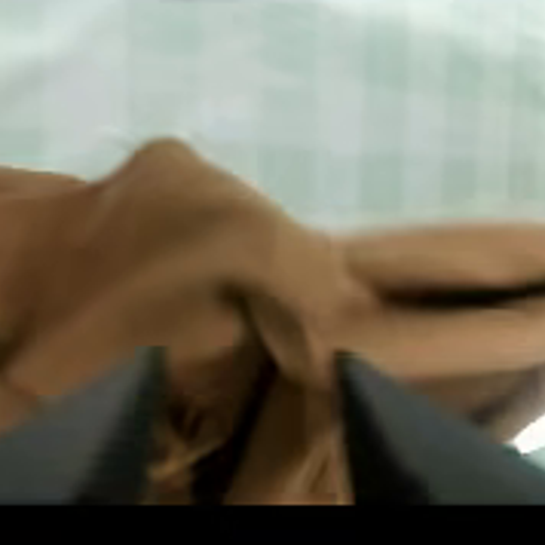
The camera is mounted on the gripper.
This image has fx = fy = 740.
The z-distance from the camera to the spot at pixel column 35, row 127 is 0.301 m.
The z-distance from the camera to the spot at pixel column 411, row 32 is 0.447 m.
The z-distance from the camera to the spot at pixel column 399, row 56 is 0.442 m.
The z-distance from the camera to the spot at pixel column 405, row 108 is 0.449 m.
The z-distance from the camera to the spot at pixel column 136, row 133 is 0.331 m.
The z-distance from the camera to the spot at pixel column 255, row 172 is 0.377 m.
